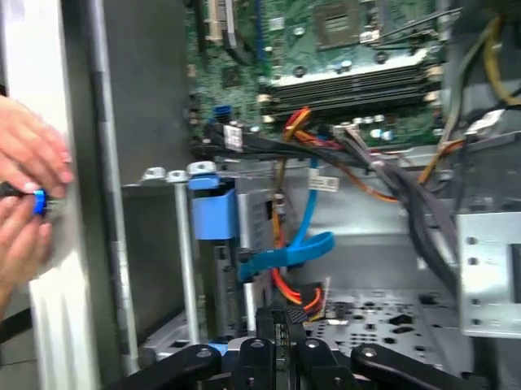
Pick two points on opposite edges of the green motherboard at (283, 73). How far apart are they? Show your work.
Actual size ≈ 24.1 cm
Endpoints: (188, 73), (440, 73)
Size in pixels = 440 - 188 = 252 px
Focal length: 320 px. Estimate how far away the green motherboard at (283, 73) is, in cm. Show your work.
Distance = focal length * actual size / size in pixels = 320 * 24.1 / 252 = 30.6 cm
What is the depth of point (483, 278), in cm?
15.3
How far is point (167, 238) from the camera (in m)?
0.289
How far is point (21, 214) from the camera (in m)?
0.389
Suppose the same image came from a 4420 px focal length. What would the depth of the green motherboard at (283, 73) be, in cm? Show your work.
Distance = focal length * actual size / size in pixels = 4420 * 24.1 / 252 = 422.7 cm
